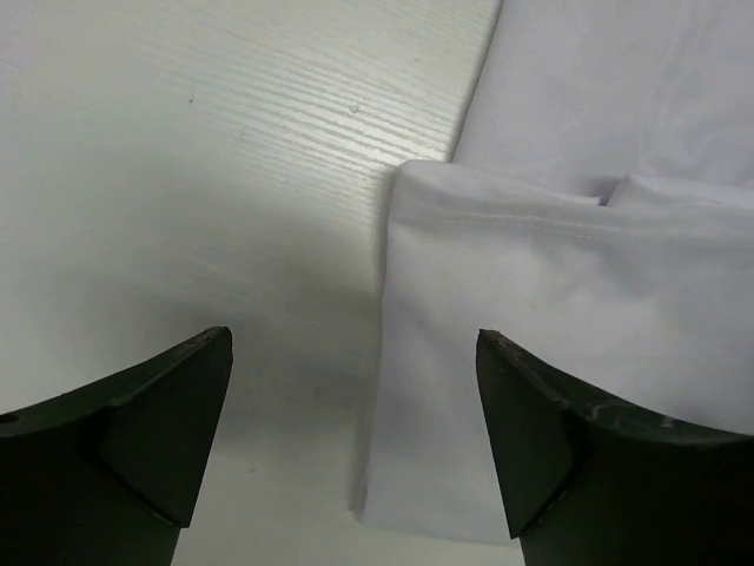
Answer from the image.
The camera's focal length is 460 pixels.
Measured along the approach axis, the fingertips are short of the fabric @ (627, 291) by 7 cm.
The sideways correction needed to align the end effector with the fabric @ (627, 291) is 14 cm to the right.
